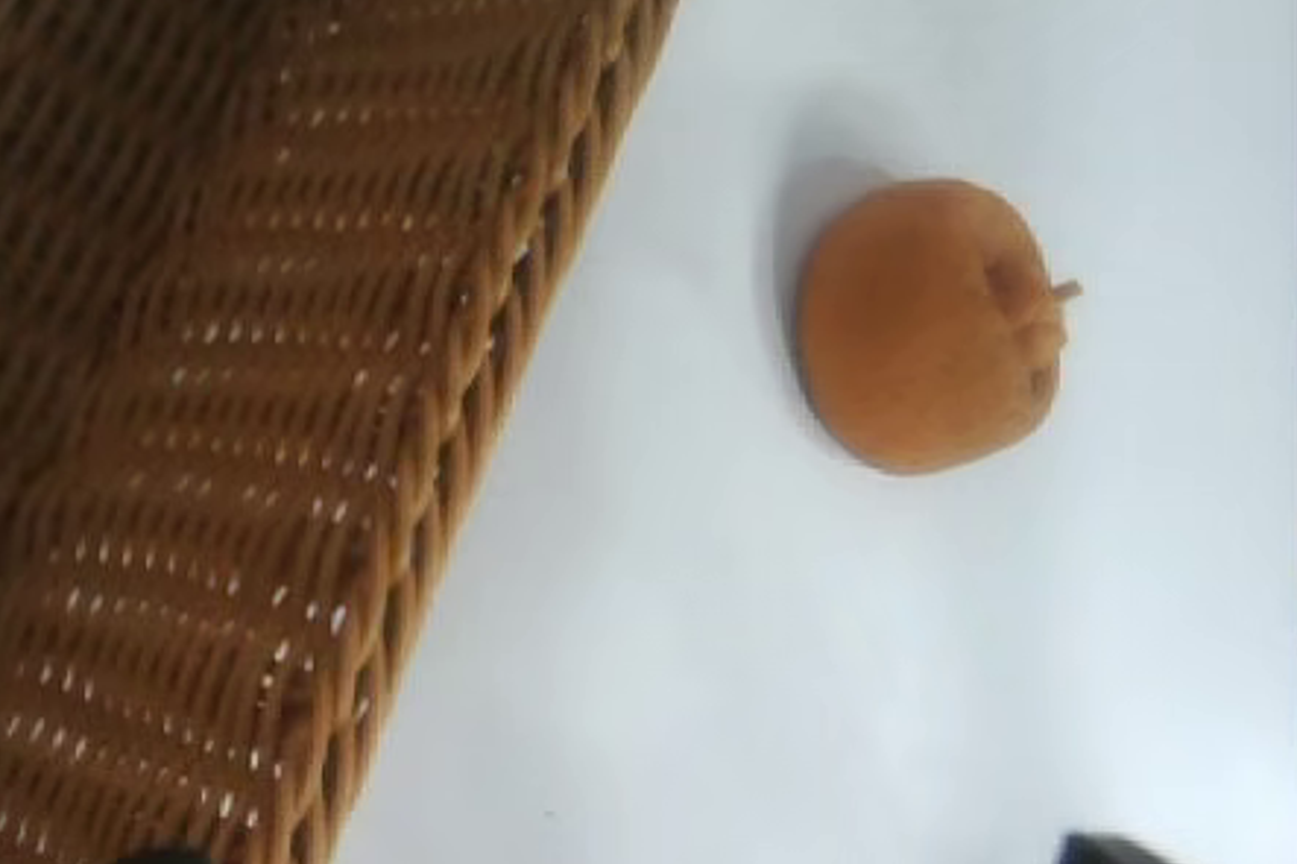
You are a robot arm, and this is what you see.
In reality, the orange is eight centimetres wide.
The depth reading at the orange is forty centimetres.
